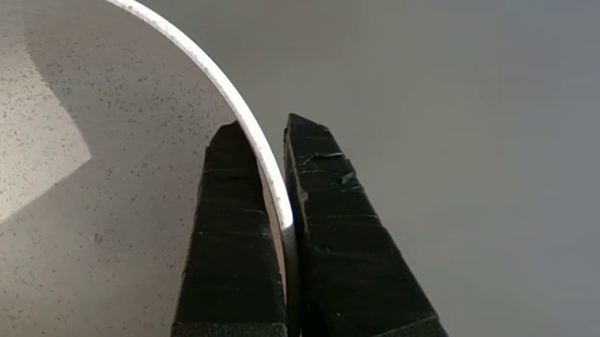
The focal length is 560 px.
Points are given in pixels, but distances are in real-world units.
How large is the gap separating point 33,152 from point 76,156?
0.01m

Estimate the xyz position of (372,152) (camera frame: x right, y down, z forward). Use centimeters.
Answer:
(2.9, -0.7, 24.4)

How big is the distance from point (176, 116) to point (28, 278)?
74 mm

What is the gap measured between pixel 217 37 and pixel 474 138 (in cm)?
11.0

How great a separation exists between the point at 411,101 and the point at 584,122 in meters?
0.06

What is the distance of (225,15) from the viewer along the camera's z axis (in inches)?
8.74

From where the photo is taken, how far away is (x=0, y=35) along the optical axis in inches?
5.35

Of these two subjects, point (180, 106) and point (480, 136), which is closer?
point (180, 106)

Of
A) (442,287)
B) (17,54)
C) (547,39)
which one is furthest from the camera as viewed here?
(442,287)

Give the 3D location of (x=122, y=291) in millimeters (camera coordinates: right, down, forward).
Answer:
(-53, 37, 162)

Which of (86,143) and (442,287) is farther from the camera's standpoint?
(442,287)

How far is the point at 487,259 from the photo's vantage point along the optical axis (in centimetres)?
26.0

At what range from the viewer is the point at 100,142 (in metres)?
0.16

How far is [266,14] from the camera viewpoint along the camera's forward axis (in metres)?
0.22

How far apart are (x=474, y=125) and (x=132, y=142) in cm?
13.4

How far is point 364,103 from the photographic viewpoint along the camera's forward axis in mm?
231

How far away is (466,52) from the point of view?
0.21m

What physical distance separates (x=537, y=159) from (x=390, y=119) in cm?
5.7

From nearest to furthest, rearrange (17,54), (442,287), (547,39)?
(17,54) < (547,39) < (442,287)

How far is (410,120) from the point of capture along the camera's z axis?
0.23 m

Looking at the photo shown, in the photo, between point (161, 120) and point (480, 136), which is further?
point (480, 136)

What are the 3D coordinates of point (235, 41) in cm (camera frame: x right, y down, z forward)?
(-2.7, -5.2, 22.8)

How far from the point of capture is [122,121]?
0.497 ft
